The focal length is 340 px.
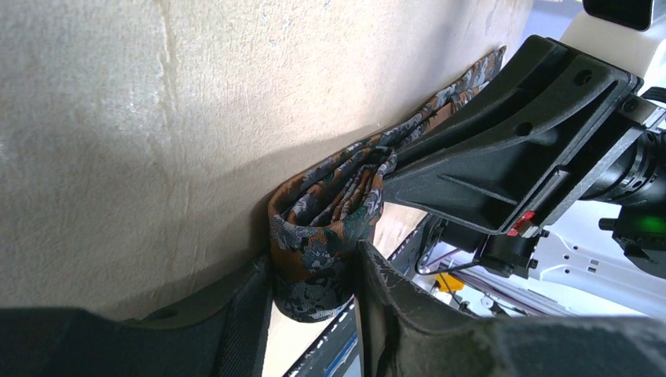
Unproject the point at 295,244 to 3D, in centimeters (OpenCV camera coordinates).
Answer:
(-1.5, 1.9, 12.2)

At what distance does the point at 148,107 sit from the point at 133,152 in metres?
0.01

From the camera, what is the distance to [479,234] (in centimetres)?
51.7

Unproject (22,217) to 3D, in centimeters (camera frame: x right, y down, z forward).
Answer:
(-6.2, 0.5, 6.5)

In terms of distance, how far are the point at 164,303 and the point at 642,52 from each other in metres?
0.23

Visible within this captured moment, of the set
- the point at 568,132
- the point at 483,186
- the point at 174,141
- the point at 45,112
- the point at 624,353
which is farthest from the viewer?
the point at 483,186

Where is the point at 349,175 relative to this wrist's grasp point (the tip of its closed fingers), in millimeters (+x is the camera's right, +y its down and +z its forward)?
(14, -33, 18)

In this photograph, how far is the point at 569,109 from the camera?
0.15 meters

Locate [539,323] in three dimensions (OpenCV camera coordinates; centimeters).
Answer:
(2.0, 1.3, 3.3)

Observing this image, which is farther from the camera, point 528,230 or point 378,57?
point 528,230

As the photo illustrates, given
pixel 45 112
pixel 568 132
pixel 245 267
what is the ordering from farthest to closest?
pixel 568 132, pixel 245 267, pixel 45 112

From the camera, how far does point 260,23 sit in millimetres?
96

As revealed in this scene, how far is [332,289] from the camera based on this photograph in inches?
5.33

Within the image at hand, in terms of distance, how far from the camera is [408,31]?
18.4 cm

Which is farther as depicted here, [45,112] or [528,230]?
[528,230]

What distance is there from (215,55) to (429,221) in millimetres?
434

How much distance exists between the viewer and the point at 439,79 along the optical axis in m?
0.27

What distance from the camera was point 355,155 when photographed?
17.4 cm

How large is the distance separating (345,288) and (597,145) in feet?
0.48

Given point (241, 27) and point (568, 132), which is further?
point (568, 132)

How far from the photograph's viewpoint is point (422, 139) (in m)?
0.19

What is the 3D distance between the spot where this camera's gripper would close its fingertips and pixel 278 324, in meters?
0.07

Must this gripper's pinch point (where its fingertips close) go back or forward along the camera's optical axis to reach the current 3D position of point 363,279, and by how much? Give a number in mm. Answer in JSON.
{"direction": "back", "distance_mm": 32}

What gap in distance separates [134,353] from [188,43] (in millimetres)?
68

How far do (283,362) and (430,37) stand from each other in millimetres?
232

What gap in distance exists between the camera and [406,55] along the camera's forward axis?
19.5 centimetres

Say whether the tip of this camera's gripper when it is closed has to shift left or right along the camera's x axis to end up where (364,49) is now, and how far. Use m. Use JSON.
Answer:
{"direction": "right", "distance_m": 0.020}
